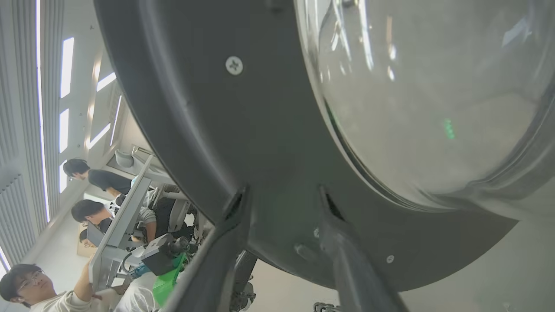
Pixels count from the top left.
### Tell me which of the point at (75, 106) and the point at (499, 292) sits nearer to the lens.
The point at (499, 292)

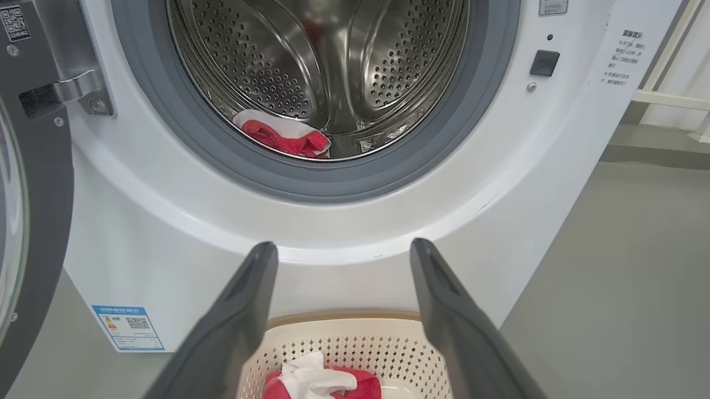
### Tell me which of the point at (601, 196) and the point at (486, 141) sits nearer to the lens.
The point at (486, 141)

